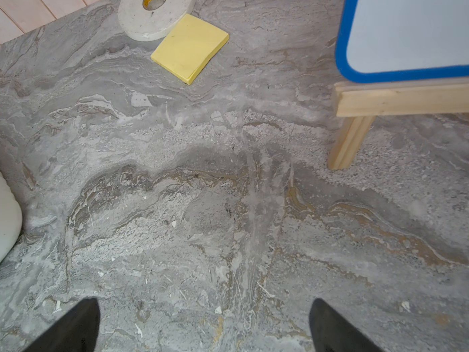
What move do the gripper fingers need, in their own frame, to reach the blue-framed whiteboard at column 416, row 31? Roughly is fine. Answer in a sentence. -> The TCP reaches the blue-framed whiteboard after a tool-frame translation of 11 cm to the right, 10 cm up and 8 cm forward.
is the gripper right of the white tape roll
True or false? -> True
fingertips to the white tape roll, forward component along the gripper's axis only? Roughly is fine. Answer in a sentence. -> The white tape roll lies ahead of the gripper tips, along the gripper axis, by 34 cm.
